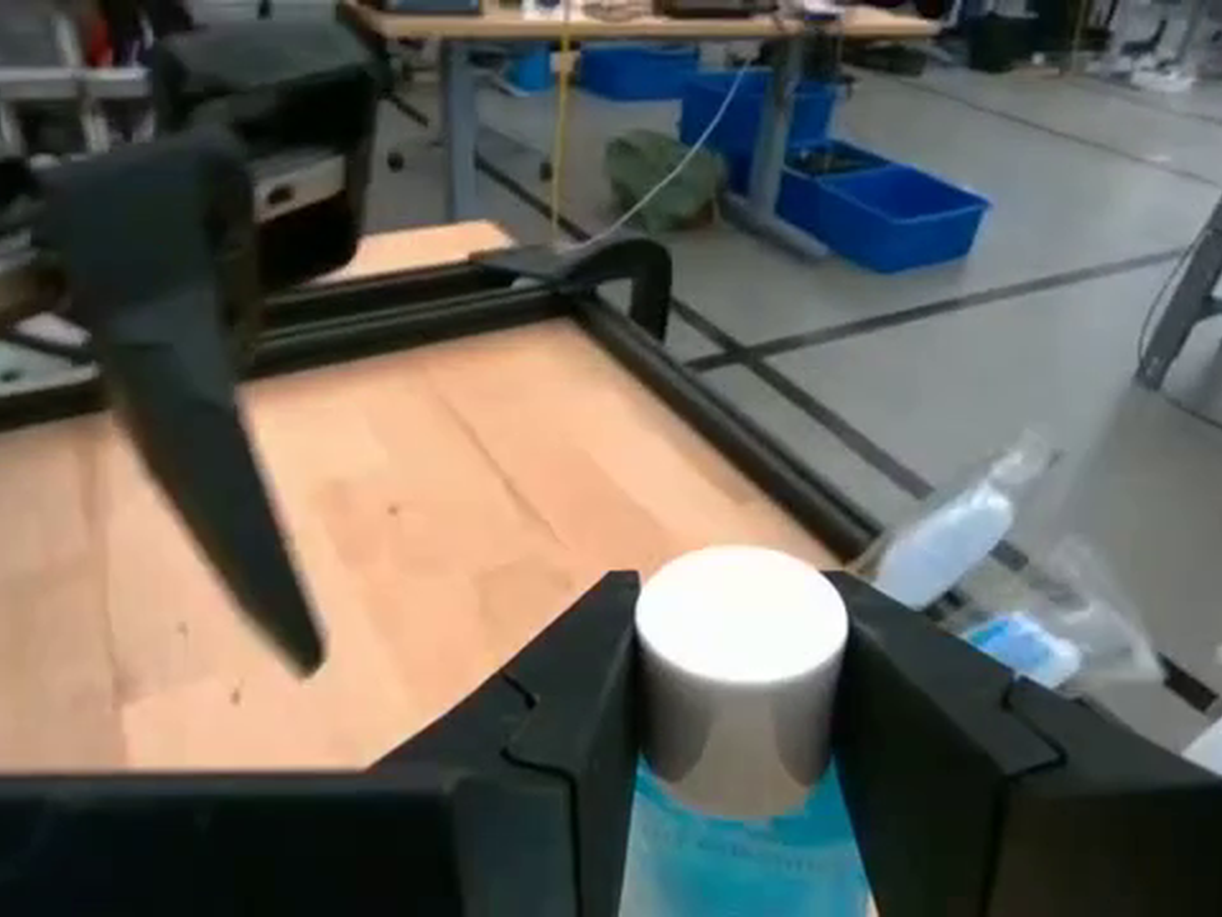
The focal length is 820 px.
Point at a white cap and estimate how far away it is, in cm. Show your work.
Position in the image: (739, 610)
Edges: (742, 546), (742, 816)
Size in pixels = 816 - 546 = 270 px
Physical size ≈ 2.9 cm
Depth = focal length × physical size / size in pixels = 820 × 2.9 / 270 = 8.8 cm
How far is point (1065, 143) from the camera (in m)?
4.550
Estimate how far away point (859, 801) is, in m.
0.087
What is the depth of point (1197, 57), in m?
5.221
